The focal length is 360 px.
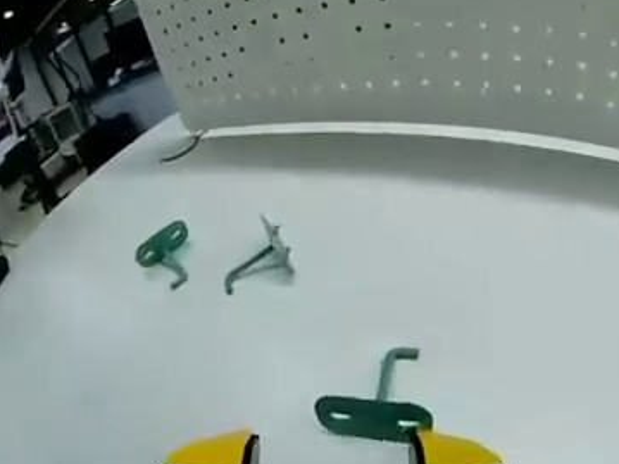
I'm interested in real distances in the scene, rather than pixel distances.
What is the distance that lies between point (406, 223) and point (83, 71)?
587.0cm

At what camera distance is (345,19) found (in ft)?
0.89

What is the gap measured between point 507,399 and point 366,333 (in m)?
0.07

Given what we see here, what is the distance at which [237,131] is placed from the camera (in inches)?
16.91

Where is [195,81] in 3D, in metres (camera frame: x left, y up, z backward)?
(0.137, 0.181, -0.396)

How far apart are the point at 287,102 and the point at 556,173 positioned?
260 mm

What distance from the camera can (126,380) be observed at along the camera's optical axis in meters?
0.18

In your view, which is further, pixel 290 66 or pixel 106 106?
pixel 106 106

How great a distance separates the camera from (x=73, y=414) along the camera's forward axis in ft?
0.54

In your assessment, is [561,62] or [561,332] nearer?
[561,332]

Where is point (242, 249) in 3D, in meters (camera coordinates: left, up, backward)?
(0.045, -0.011, -0.242)

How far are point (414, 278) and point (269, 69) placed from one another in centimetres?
26.3

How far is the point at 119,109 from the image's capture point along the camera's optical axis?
7.443 feet

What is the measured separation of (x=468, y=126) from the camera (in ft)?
0.92

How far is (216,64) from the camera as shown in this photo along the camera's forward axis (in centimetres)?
36.6

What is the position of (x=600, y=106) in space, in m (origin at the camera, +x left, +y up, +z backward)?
(-0.220, 0.105, -0.202)

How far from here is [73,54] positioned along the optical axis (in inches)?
164.99

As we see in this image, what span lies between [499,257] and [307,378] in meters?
0.12

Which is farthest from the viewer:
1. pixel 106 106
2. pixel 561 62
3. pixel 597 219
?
pixel 106 106

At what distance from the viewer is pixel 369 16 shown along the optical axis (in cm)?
25.8

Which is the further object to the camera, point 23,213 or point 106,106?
point 23,213

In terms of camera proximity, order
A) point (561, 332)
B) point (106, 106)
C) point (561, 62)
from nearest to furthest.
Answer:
point (561, 332) → point (561, 62) → point (106, 106)

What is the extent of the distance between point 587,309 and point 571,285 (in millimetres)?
17
